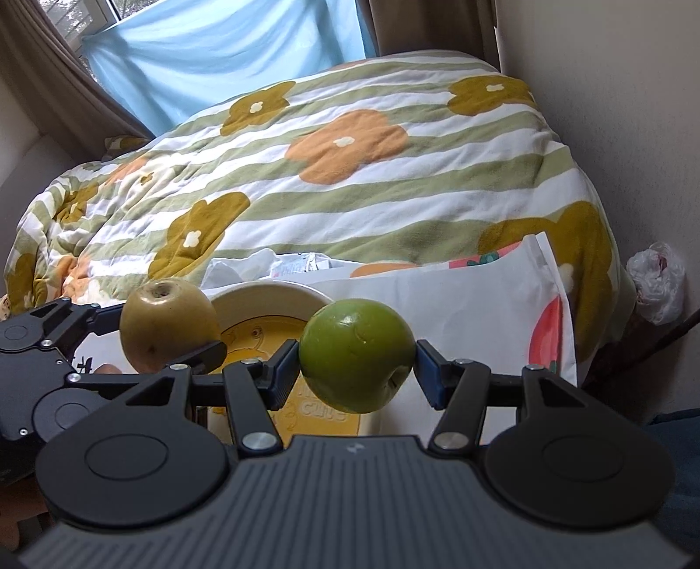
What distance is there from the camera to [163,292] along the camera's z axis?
0.184m

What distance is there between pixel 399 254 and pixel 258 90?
3.028ft

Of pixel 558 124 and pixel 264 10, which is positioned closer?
pixel 558 124

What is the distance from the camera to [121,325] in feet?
0.544

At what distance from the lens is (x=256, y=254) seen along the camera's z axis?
0.520 metres

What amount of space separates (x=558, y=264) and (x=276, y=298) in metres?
0.388

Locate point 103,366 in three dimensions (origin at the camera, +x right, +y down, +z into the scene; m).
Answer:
(-0.264, 0.103, 0.259)

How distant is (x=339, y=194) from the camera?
621 mm

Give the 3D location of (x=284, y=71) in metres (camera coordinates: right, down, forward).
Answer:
(-0.309, -0.884, 1.241)

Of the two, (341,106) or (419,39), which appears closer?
(341,106)

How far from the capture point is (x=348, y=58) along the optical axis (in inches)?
48.21

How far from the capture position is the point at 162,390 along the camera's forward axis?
0.257ft

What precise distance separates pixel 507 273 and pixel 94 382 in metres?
0.275

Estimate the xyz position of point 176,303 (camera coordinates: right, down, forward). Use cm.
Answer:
(-10.8, 2.1, 17.7)

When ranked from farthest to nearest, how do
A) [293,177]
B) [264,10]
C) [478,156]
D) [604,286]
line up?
1. [264,10]
2. [293,177]
3. [478,156]
4. [604,286]

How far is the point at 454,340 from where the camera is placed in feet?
0.736

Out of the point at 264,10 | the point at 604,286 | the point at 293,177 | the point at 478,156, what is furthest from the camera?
the point at 264,10

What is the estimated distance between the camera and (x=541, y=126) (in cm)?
55.3

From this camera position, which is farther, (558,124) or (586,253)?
(558,124)

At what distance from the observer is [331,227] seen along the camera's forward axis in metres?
0.579

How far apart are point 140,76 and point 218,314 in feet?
5.228

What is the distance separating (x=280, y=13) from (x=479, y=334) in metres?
1.430

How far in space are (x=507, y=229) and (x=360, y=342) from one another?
1.440ft
